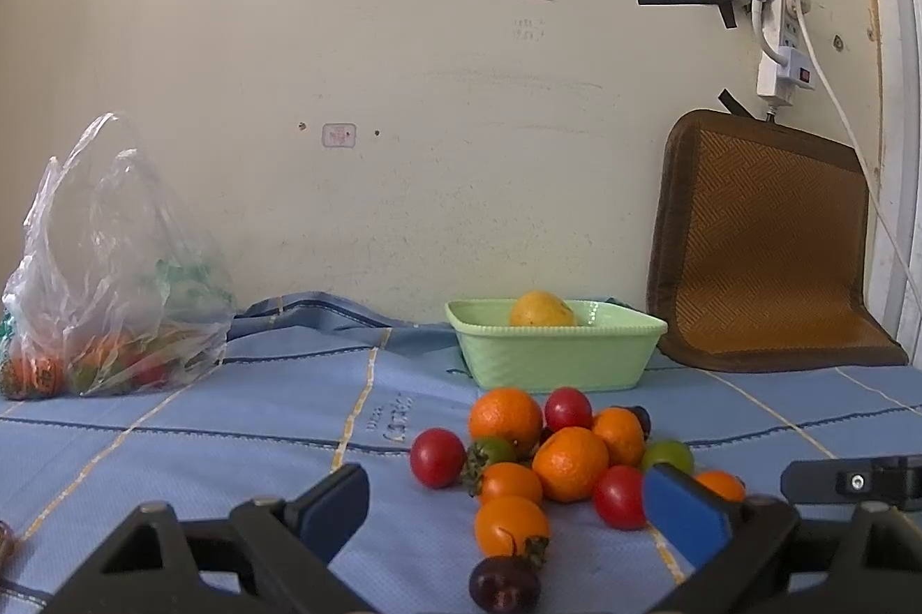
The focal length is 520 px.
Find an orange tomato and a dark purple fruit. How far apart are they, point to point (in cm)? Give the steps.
Orange tomato: pixel (511, 524), depth ≈ 19.8 cm
Dark purple fruit: pixel (504, 583), depth ≈ 17.1 cm
Gap in the image plane ≈ 1.4 cm
Depth gap = 19.8 − 17.1 = 2.7 cm
Distance = √(gap in the image plane² + depth gap²) = √(1.4² + 2.7²) = 3.0 cm
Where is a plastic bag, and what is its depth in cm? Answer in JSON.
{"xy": [103, 289], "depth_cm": 32.1}
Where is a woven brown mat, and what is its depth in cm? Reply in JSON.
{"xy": [766, 248], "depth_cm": 57.7}
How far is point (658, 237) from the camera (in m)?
0.55
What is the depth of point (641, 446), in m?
0.27
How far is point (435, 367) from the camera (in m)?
0.44
